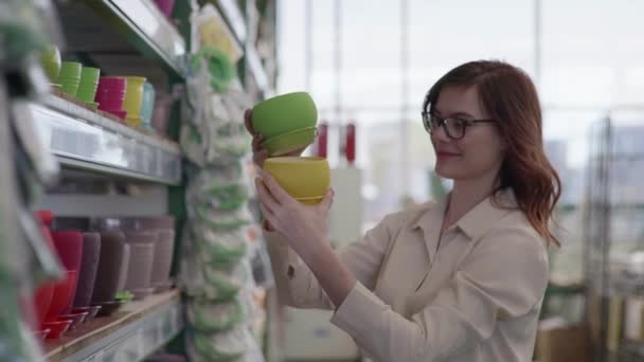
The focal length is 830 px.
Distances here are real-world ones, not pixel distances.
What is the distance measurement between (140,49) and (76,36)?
0.87ft

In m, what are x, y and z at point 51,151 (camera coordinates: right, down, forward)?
(-0.38, -0.04, 1.18)

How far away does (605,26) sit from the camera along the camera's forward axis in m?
9.27

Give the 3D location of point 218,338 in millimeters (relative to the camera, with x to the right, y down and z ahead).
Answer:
(-312, 475, 2498)

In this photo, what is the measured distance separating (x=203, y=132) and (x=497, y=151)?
3.38ft

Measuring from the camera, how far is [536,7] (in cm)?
954

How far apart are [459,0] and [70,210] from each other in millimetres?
7867

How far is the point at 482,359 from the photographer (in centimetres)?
156

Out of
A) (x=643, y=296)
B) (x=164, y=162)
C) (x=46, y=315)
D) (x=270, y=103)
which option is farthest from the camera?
(x=643, y=296)

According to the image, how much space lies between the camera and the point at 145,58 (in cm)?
250

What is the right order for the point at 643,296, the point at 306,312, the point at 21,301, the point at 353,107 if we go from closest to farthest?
the point at 21,301 < the point at 643,296 < the point at 306,312 < the point at 353,107

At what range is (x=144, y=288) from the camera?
2.00 meters

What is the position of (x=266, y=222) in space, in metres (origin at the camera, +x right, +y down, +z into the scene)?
(-0.11, 0.09, 1.69)

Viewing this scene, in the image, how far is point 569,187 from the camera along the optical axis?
8469mm

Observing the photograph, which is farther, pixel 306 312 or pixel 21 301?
pixel 306 312

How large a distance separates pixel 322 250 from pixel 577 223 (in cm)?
683

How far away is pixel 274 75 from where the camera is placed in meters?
6.73

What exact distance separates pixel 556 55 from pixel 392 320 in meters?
8.59

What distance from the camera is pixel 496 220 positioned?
161 centimetres

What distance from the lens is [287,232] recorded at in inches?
52.8

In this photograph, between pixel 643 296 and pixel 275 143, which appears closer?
pixel 275 143

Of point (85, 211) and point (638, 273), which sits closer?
point (85, 211)

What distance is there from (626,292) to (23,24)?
599 cm
